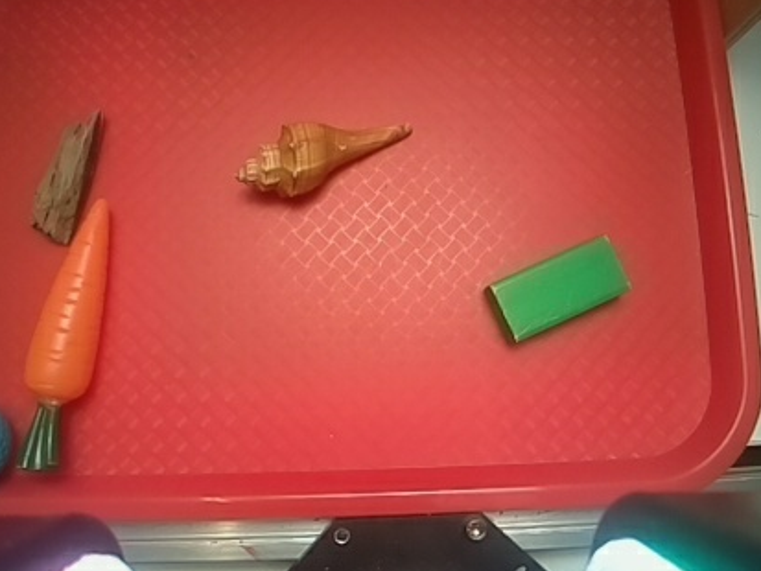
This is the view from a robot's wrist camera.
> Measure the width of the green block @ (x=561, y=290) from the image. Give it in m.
Width-wise, the green block @ (x=561, y=290) comes in at 0.033 meters.
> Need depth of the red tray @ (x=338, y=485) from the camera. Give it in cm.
The range from the camera to the red tray @ (x=338, y=485) is 29.7 centimeters.
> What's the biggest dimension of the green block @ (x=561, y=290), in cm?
The real-world length of the green block @ (x=561, y=290) comes to approximately 7.1 centimeters.
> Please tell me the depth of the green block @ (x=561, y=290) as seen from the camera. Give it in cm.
The camera is separated from the green block @ (x=561, y=290) by 30.6 centimeters.
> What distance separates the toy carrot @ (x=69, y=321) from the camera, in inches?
Measured from the camera, the toy carrot @ (x=69, y=321) is 11.8 inches away.
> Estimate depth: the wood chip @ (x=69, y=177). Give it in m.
From the viewpoint of this photo, the wood chip @ (x=69, y=177) is 0.316 meters away.
